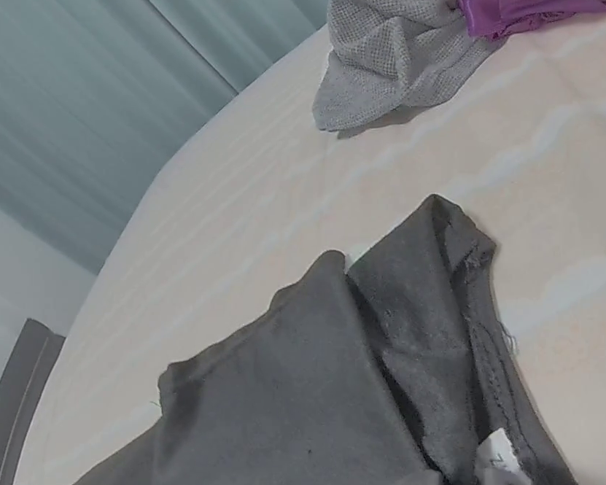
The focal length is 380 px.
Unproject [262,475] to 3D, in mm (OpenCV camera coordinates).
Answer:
(-21, 89, 138)

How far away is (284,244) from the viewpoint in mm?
268

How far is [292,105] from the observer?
1.785ft

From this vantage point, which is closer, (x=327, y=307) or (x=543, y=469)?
(x=543, y=469)

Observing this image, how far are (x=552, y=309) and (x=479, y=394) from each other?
0.037 meters

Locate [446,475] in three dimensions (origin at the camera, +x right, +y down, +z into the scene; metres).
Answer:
(0.034, 0.063, 0.085)

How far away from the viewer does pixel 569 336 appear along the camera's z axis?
0.295 ft

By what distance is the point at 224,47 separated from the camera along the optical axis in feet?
4.930

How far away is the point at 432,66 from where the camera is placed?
247mm

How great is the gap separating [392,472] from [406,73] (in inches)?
9.05

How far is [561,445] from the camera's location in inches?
2.95

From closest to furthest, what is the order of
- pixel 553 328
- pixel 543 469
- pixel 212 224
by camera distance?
pixel 543 469
pixel 553 328
pixel 212 224

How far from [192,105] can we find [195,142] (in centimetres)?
55.2

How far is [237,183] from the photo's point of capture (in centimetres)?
47.6

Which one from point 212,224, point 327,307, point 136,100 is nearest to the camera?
point 327,307

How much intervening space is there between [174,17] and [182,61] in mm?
180

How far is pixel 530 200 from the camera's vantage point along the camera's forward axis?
0.132 m

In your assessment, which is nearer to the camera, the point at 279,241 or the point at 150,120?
the point at 279,241

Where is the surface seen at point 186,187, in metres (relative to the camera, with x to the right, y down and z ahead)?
(-0.223, -0.103, 0.750)

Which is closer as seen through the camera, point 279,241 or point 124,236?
point 279,241

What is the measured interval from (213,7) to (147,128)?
0.639 meters

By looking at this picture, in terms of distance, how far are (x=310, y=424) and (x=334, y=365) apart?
0.024 m

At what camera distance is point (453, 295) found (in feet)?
0.405
